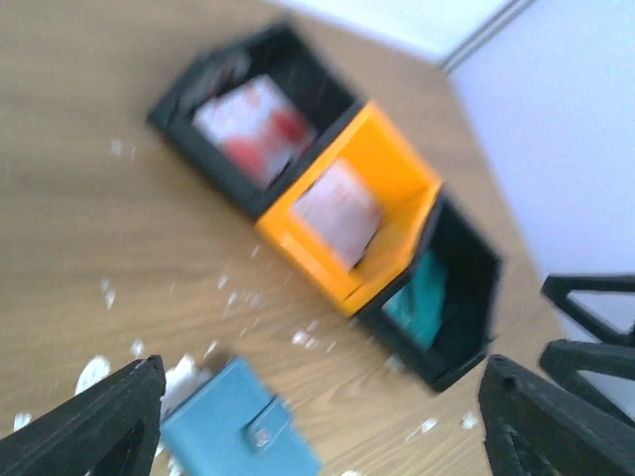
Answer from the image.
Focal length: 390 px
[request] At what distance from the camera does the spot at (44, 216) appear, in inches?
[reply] 10.4 in
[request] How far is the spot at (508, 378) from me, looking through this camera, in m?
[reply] 0.083 m
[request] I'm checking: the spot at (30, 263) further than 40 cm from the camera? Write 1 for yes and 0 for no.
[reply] 0
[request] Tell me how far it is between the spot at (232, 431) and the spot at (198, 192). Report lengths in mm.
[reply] 195 mm
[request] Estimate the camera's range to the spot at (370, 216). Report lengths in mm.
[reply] 452 mm
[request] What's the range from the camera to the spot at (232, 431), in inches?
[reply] 10.3 in
